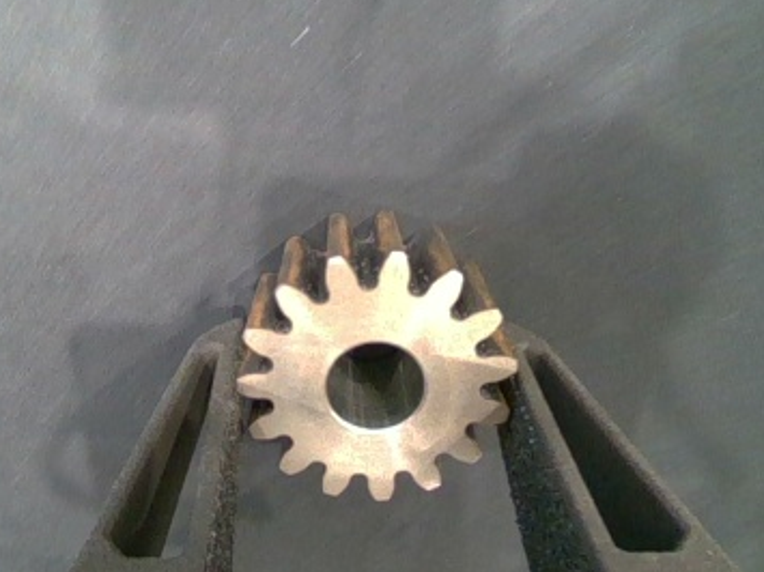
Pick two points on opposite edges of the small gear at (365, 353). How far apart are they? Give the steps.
Physical span ≈ 3.9 cm
Opposite edges: (243, 338), (512, 373)
Span in pixels = sqrt((512 - 243)^2 + (373 - 338)^2) = 271 px
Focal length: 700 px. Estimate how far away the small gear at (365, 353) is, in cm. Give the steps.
Depth = focal length * physical span / span in pixels = 700 * 3.9 / 271 = 10.1 cm
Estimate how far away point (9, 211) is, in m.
0.122
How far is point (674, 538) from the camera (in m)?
0.078
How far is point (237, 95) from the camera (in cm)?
11.1
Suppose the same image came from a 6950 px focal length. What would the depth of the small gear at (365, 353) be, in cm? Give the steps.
Depth = focal length * physical span / span in pixels = 6950 * 3.9 / 271 = 100.0 cm
